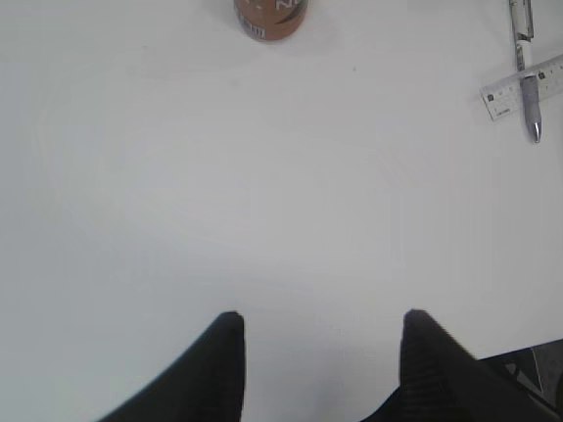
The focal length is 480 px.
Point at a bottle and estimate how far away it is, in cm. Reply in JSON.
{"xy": [268, 20], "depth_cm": 35.8}
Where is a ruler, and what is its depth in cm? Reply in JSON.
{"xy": [501, 97], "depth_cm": 41.4}
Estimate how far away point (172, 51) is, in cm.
38.7
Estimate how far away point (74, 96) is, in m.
0.376
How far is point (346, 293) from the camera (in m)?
0.388
